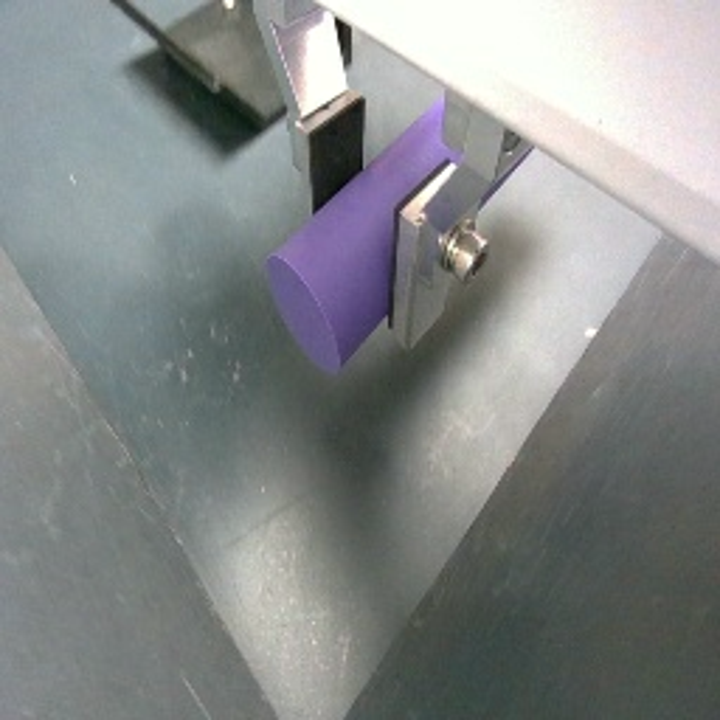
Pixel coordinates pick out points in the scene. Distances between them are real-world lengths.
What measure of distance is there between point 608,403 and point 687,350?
0.094 ft

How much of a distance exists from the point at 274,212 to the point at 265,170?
0.029 m

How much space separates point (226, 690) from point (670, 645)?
11.8cm

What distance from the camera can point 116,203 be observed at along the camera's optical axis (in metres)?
0.251

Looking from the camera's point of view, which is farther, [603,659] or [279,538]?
[279,538]

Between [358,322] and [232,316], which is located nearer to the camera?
[358,322]

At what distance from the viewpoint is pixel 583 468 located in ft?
0.476

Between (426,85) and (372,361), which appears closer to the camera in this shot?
(372,361)

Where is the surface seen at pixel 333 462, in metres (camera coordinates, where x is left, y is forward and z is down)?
(0.008, 0.181, 0.032)

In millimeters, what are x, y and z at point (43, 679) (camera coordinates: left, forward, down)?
(78, 111, 61)

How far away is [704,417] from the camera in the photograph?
0.421ft

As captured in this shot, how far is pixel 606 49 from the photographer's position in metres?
0.055

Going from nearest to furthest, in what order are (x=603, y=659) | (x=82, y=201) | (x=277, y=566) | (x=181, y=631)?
1. (x=603, y=659)
2. (x=181, y=631)
3. (x=277, y=566)
4. (x=82, y=201)

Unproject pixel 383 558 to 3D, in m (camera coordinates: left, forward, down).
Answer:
(-0.012, 0.164, 0.056)

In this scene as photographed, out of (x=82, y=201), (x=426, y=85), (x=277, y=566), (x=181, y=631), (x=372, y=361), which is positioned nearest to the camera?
(x=181, y=631)

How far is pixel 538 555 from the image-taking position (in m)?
0.132

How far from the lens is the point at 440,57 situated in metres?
0.071

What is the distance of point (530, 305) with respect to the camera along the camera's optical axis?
21.1 cm

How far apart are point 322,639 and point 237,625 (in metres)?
0.031

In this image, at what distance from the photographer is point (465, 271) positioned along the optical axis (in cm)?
10.8

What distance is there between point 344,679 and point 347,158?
129mm

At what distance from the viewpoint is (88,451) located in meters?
0.165

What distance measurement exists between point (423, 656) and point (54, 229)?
9.87 inches
